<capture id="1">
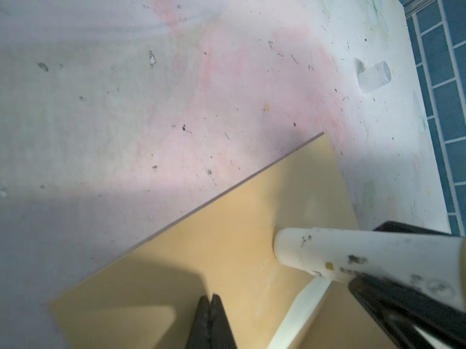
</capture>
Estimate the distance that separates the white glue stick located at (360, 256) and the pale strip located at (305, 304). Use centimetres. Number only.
7.2
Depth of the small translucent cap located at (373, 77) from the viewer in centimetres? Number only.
27.0
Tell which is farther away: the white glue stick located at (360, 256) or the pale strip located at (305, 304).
pale strip
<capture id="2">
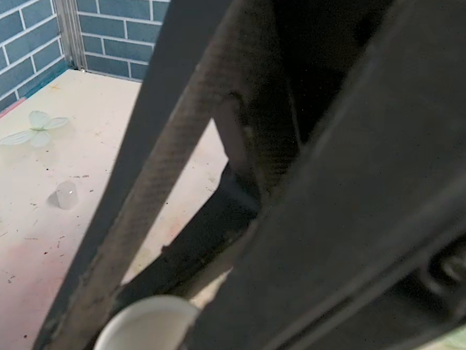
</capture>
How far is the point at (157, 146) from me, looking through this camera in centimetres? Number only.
6.4
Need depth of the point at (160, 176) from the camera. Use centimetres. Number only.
6.6
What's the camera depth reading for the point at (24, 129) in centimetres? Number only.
54.3
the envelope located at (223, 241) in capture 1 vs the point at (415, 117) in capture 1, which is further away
point at (415, 117) in capture 1
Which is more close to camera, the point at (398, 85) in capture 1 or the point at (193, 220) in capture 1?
point at (193, 220) in capture 1
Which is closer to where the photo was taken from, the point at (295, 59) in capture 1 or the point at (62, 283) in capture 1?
point at (62, 283) in capture 1
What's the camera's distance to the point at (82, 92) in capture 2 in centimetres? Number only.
64.6
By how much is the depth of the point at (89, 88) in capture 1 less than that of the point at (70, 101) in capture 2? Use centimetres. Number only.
54.0
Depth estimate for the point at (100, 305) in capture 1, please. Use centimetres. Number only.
6.7
